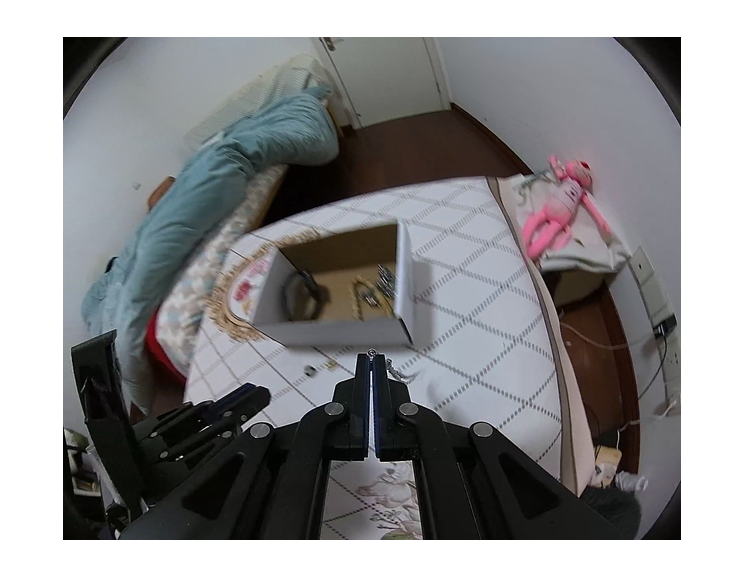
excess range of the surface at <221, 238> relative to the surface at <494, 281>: 0.269 meters
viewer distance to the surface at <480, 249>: 0.283 meters
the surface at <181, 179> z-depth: 0.806 meters
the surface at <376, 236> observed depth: 0.275 meters
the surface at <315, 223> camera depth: 0.420 meters
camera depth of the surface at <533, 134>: 0.636 meters
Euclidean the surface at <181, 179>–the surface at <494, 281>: 1.366 meters
